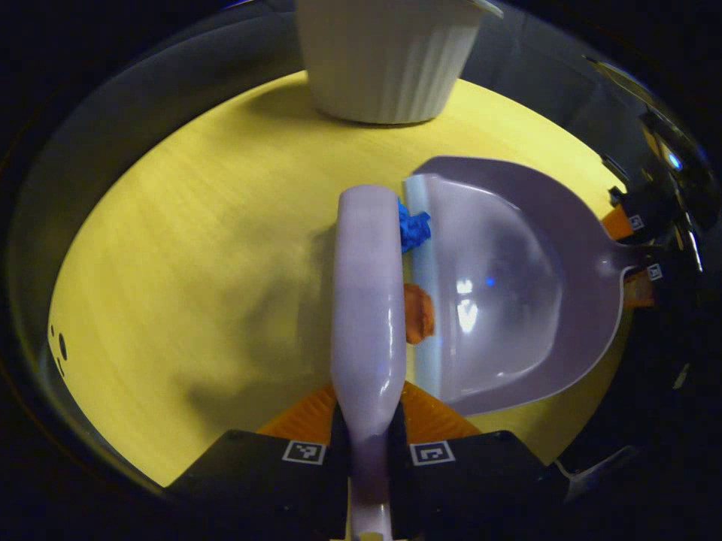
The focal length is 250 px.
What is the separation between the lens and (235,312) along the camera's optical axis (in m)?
0.171

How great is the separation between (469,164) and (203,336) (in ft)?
0.932

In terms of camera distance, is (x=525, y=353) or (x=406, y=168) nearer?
(x=525, y=353)

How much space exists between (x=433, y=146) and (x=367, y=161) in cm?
7.6

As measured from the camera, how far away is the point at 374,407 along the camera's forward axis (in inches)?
3.50

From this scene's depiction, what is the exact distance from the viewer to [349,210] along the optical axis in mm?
140

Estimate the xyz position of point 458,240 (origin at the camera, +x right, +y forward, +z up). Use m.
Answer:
(0.075, 0.174, 0.027)

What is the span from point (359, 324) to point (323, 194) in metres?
0.144

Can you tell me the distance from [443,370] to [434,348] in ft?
0.067

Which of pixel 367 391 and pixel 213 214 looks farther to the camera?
pixel 213 214

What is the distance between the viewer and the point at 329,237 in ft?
0.616

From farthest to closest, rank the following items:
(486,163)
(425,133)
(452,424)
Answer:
(425,133)
(486,163)
(452,424)

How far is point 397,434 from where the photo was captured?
0.077 metres

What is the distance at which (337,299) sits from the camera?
11.9cm

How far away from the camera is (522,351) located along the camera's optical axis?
0.148 meters

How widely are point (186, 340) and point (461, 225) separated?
26.0 centimetres

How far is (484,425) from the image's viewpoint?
136 mm

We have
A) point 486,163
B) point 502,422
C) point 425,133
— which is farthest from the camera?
point 425,133

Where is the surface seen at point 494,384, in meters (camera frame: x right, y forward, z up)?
(0.099, 0.140, -0.096)

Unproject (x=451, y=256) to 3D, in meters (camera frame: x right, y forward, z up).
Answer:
(0.067, 0.170, 0.012)

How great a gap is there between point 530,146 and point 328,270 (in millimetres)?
317

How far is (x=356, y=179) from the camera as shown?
20.3cm

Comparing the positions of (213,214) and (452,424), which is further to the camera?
(213,214)
